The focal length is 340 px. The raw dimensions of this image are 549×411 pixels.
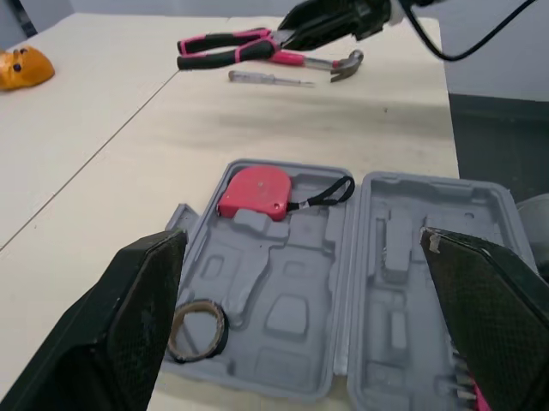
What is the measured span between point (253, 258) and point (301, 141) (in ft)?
0.551

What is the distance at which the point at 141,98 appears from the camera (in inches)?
19.09

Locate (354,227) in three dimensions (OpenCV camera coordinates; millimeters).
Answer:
(63, 17, 265)

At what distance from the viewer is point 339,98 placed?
1.422 ft

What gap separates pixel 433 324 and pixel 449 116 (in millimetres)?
267

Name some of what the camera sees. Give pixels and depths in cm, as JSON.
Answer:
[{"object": "pink-handled hammer", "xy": [347, 63], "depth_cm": 46.7}, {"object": "thin screwdriver", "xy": [269, 78], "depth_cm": 47.6}]

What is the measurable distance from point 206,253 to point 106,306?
210mm

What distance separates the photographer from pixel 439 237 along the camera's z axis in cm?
9.2

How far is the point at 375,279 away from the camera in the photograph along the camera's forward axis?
0.785 feet

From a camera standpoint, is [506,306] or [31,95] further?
[31,95]

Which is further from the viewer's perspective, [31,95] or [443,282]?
[31,95]

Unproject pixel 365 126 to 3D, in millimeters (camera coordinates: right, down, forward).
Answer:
(105, -91, 387)

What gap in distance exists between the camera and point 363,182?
29.6cm

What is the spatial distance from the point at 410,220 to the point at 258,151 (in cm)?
17.9

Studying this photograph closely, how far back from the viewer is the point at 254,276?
0.246m

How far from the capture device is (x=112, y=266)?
71 mm

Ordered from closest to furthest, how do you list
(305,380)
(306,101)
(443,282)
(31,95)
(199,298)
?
1. (443,282)
2. (305,380)
3. (199,298)
4. (306,101)
5. (31,95)

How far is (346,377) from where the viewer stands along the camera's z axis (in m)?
0.198
